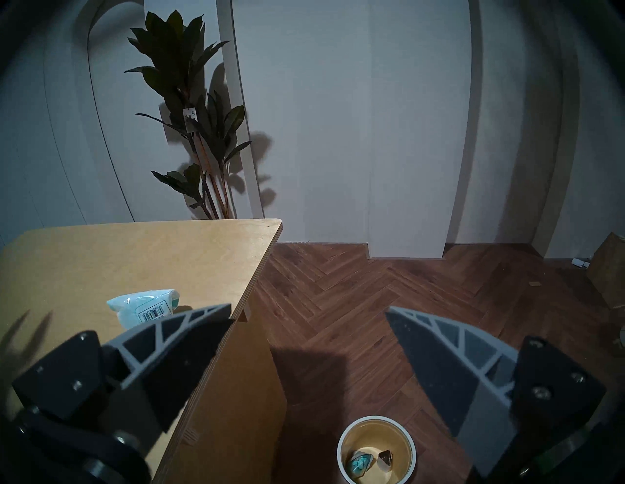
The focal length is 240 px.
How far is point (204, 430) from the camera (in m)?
0.334
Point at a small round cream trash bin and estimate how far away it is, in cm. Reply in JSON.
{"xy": [375, 436], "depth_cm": 65.2}
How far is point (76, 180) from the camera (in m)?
1.681
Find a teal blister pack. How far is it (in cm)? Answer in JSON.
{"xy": [360, 463], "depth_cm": 61.1}
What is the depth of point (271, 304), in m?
1.337
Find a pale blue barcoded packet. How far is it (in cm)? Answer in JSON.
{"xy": [145, 305], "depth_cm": 25.9}
